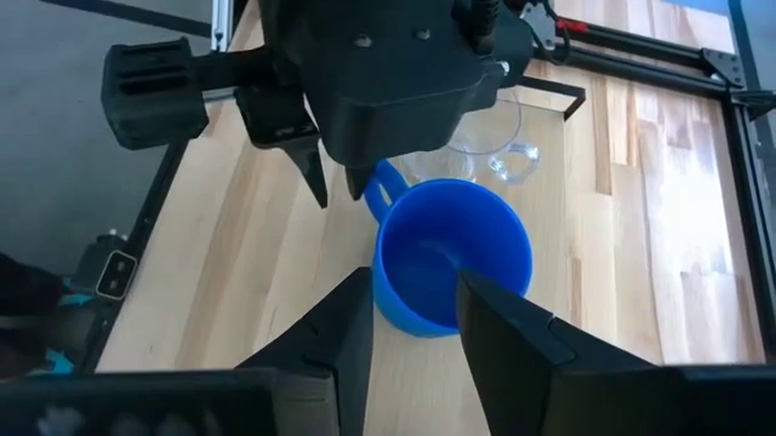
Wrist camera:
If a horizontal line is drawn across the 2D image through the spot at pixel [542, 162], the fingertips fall below it.
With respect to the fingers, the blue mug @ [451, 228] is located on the right.
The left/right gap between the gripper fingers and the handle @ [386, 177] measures 1.2 cm left.
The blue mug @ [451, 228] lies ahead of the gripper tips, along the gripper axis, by 16.8 cm.
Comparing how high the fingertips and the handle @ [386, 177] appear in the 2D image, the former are lower.
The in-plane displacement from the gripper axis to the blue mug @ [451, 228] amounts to 3.5 cm right and 5.1 cm down.
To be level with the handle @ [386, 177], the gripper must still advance 13.8 cm.
